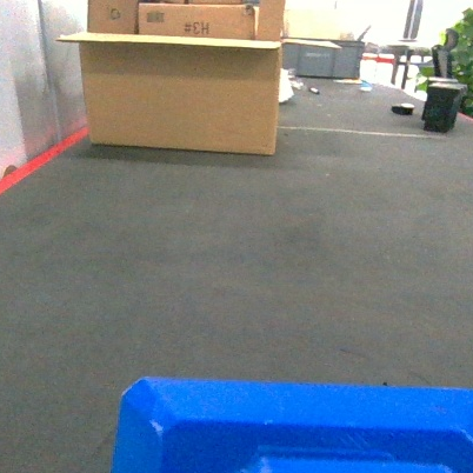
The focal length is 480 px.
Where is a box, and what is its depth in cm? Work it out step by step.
Pixel: (192, 20)
Endpoints: (139, 20), (254, 22)
Size in pixels = √((254 − 139)² + (22 − 20)²) = 115 px
Physical size ≈ 26.2 cm
Distance = focal length × physical size ÷ size in pixels = 480 × 26.2 ÷ 115 = 109.4 cm
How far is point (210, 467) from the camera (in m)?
0.070
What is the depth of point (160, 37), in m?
0.987
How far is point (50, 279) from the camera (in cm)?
59.8
